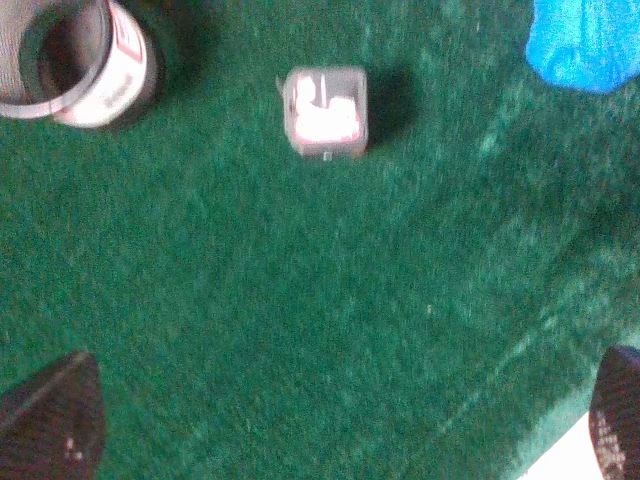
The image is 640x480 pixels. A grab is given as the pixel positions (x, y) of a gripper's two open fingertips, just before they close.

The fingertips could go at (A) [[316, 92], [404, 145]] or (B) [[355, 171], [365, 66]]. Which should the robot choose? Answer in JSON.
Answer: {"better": "B", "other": "finger_hits_object"}

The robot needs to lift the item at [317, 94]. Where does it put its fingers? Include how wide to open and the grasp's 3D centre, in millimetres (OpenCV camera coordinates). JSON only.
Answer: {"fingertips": [[271, 120], [383, 117]], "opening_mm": 65, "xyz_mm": [5, -68, 353]}

